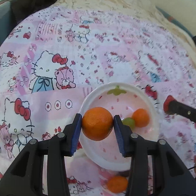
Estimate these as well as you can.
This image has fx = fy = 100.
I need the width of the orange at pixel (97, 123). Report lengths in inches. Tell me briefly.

The orange at pixel (97, 123): about 1.4 in.

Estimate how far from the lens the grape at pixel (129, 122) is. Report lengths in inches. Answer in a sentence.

It's about 7.3 in away.

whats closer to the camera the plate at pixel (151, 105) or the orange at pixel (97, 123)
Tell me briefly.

The orange, by the look of it.

